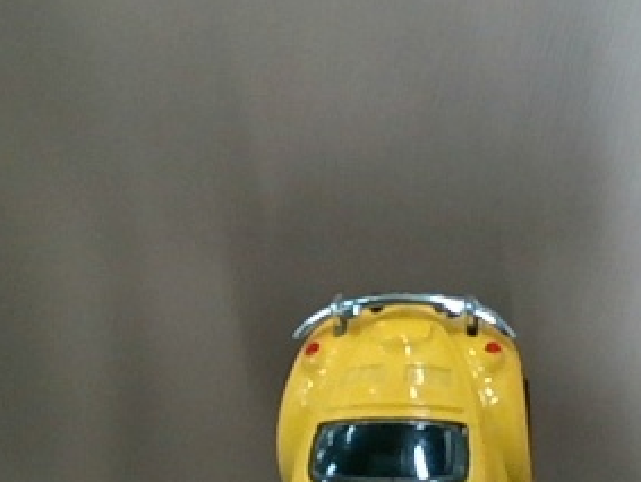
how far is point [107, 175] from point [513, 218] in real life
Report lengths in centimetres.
8.6 centimetres
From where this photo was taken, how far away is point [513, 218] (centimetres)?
17.5 centimetres
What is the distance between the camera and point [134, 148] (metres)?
0.192 metres
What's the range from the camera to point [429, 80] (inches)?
6.9 inches
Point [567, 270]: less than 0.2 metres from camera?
yes
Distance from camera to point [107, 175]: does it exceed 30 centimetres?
no
